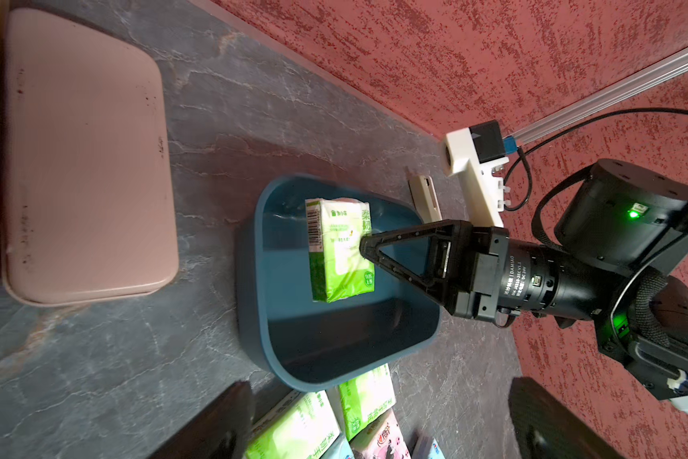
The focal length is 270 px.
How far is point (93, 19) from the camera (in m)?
0.20
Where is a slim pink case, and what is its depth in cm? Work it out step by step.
Pixel: (84, 158)
Edge pixels: (88, 27), (91, 302)
Size in the image = √((91 − 88)² + (302 − 27)²) = 275 px
Actual size ≈ 16.4 cm
Depth = focal length × actual size / size in the image = 270 × 16.4 / 275 = 16.1 cm
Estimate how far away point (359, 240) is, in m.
0.22
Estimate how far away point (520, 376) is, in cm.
70.5
